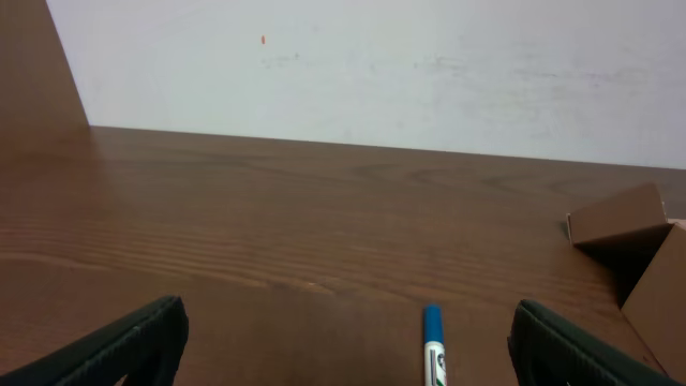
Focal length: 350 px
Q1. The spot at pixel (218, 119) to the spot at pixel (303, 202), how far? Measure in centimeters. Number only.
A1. 28.8

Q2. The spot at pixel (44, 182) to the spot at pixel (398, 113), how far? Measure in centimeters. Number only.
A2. 53.7

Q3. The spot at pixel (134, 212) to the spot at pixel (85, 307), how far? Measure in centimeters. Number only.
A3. 15.2

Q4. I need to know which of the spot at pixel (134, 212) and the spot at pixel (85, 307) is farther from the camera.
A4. spot at pixel (134, 212)

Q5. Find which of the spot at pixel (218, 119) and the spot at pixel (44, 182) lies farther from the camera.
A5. spot at pixel (218, 119)

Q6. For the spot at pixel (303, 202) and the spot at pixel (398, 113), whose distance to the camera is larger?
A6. spot at pixel (398, 113)

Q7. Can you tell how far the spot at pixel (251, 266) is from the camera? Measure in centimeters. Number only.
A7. 35.4

